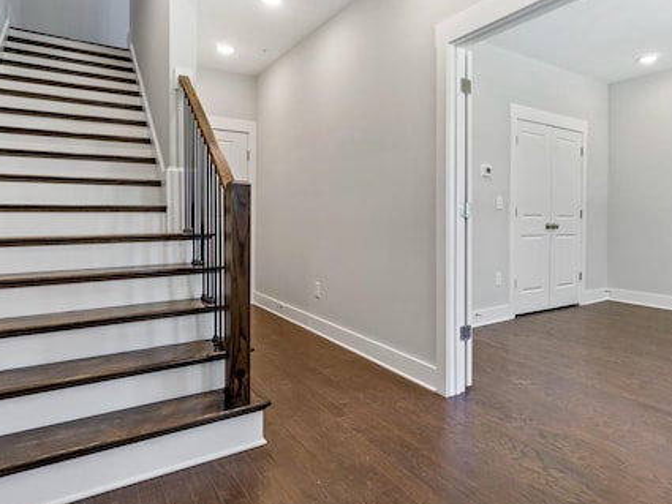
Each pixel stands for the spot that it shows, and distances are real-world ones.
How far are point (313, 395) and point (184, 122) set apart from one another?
75.3 inches

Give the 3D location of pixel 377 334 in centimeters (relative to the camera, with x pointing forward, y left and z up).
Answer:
(312, -31, -57)

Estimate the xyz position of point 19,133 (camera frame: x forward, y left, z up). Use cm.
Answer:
(314, 208, 80)

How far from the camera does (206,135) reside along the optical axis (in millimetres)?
2252

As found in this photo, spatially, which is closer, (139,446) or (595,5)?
(139,446)

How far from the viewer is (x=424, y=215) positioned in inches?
104

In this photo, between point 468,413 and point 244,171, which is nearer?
point 468,413

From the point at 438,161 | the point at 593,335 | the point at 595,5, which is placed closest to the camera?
the point at 438,161

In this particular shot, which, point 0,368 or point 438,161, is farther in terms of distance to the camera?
point 438,161

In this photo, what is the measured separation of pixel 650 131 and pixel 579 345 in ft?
9.54

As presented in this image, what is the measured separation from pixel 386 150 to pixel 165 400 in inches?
76.8

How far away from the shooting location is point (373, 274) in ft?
10.3

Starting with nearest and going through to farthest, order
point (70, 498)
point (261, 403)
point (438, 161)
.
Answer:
point (70, 498), point (261, 403), point (438, 161)

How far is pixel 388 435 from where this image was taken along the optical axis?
208 centimetres

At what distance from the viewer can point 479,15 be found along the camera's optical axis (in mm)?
2122

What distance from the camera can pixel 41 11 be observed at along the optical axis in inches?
215

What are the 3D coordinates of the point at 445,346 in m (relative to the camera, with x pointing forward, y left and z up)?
(2.47, -0.63, -0.53)

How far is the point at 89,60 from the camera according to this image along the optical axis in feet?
14.5

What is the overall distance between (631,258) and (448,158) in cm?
376

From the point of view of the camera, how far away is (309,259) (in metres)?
4.09

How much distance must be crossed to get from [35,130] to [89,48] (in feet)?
6.94

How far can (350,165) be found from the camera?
338 cm

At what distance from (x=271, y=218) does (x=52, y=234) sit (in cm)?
239
